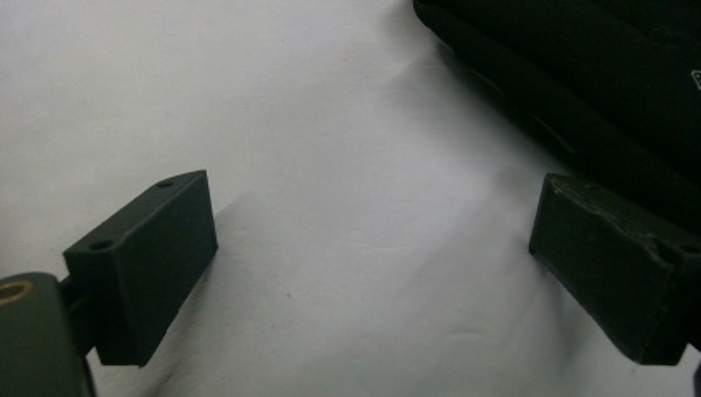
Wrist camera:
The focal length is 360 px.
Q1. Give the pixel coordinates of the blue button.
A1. blue button not found

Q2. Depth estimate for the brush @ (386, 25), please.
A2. brush not found

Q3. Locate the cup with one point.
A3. can't see any cup

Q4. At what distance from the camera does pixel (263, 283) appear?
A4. about 9.2 centimetres

